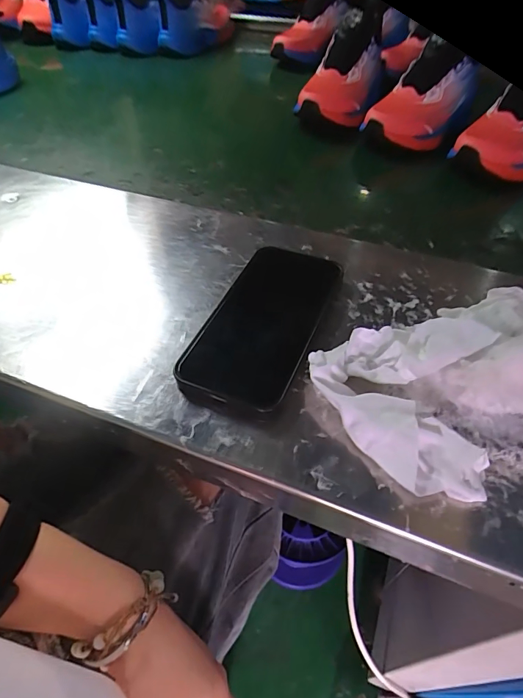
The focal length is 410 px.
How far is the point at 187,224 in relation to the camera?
0.387 meters

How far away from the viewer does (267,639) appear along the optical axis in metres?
0.789

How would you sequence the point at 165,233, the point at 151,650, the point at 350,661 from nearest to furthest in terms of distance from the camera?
1. the point at 151,650
2. the point at 165,233
3. the point at 350,661

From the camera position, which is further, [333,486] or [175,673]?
[175,673]

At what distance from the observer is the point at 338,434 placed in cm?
24.3

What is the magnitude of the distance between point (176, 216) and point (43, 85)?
1.878 ft

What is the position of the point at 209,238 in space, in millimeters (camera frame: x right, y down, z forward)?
(-47, -99, 372)

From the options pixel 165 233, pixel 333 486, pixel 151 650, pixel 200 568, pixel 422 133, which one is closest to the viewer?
pixel 333 486

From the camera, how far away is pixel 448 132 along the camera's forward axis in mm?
576

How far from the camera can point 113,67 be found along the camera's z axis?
848 millimetres

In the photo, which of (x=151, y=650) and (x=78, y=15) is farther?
(x=78, y=15)

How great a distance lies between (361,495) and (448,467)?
0.048 metres

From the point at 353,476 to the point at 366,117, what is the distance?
19.92 inches

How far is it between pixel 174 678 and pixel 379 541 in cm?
14.9

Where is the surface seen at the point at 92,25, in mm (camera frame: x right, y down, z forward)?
(-335, -643, 823)

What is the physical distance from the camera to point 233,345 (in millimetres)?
273

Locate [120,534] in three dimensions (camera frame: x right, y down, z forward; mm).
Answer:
(-109, 144, 321)

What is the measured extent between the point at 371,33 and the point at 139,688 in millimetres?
771

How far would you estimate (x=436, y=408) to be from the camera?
9.60 inches

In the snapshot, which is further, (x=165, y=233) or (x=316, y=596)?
(x=316, y=596)

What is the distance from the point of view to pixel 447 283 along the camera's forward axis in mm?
333

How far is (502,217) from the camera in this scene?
44.8cm

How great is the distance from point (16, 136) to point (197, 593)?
0.638 meters
